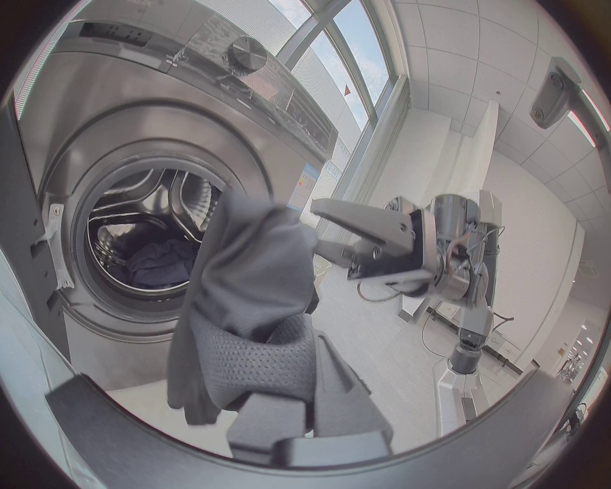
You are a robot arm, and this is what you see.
Taking 0.19m as the threshold, is pixel (412, 227) beyond it from the camera? Answer yes or no.
no
Quick sanity check: pixel (356, 161) more than 0.94m out from the camera? Answer yes or no.
yes
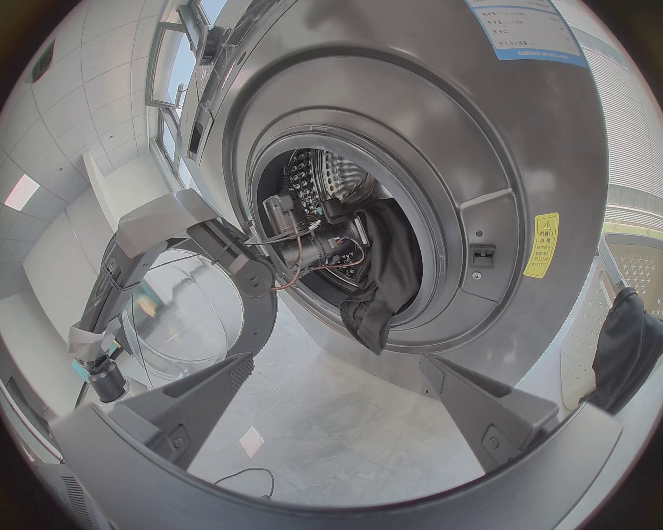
Taking 0.4m as the threshold, is pixel (265, 409) beyond it from the camera? Answer yes or no.
yes
Quick sanity check: pixel (427, 163) more than 0.2m out from the camera? Answer yes or no.
no
